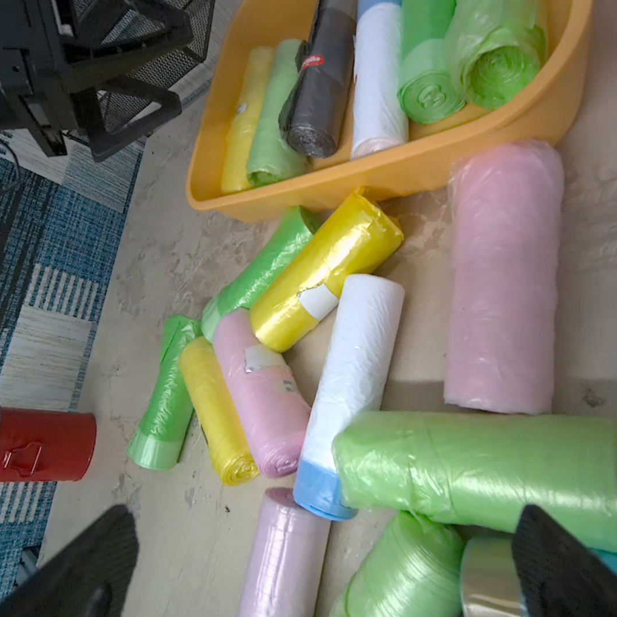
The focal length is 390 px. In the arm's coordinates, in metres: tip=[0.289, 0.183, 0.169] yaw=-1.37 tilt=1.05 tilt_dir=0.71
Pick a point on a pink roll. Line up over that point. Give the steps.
Pink roll: pixel (509, 182)
Spot straight below the gripper: (491, 514)
Error right in the image ≈ 0.035 m
Error up in the image ≈ 0.149 m
Image right, in the arm's axes = (cos(yaw), sin(yaw)) = (cos(-1.37), sin(-1.37)) = (0.199, -0.980)
Image up, in the arm's axes = (-sin(yaw), cos(yaw)) = (0.980, 0.199)
Move = error right × image right + error up × image up = 0.035 × (0.199, -0.980) + 0.149 × (0.980, 0.199) = (0.153, -0.005) m
Target = tip + move = (0.289, 0.183) + (0.153, -0.005) = (0.442, 0.178) m
Distance to move = √(0.153² + (-0.005)²) = 0.153 m
Already lined up (within 0.02 m)? 0.153 ≥ 0.02, so no
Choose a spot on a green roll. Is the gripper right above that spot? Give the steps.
Green roll: pixel (459, 468)
Spot straight below the gripper: (491, 514)
Error right in the image ≈ -0.011 m
Error up in the image ≈ 0.017 m
Image right, in the arm's axes = (cos(yaw), sin(yaw)) = (cos(-1.37), sin(-1.37)) = (0.199, -0.980)
Image up, in the arm's axes = (-sin(yaw), cos(yaw)) = (0.980, 0.199)
Move = error right × image right + error up × image up = -0.011 × (0.199, -0.980) + 0.017 × (0.980, 0.199) = (0.014, 0.014) m
Target = tip + move = (0.289, 0.183) + (0.014, 0.014) = (0.303, 0.197) m
Distance to move = √(0.014² + 0.014²) = 0.01980 m
Lined up (within 0.02 m)? 0.01980 < 0.02, so yes
